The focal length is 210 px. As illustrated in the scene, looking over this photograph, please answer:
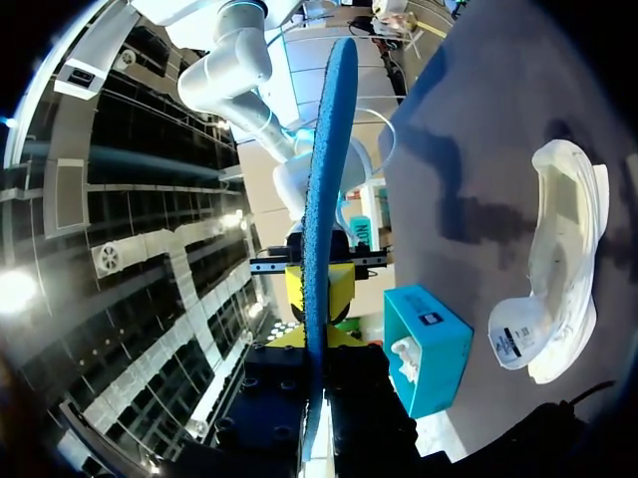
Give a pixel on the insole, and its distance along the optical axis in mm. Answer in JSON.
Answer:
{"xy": [323, 199], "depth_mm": 66}

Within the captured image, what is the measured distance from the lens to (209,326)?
5.632 metres

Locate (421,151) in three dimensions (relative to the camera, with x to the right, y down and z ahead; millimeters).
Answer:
(306, -272, 524)

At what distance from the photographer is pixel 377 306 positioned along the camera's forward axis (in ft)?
8.537

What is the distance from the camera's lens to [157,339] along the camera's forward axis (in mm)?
3576

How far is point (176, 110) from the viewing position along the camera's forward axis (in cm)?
438.0

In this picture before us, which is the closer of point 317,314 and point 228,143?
point 317,314

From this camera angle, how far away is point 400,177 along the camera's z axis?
0.751m

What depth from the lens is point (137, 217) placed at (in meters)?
3.701

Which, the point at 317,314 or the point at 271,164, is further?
the point at 271,164

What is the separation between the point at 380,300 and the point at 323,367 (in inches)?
106.69

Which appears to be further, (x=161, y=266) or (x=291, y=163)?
(x=161, y=266)

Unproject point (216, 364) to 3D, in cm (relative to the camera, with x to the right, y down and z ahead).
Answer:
(-320.5, 386.3, 538.1)

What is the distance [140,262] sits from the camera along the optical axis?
146.12 inches

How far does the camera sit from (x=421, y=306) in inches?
21.22

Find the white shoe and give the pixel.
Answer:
(562, 270)

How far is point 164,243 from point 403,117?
589.3 centimetres

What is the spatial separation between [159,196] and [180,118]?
2611mm

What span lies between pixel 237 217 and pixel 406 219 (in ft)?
25.578
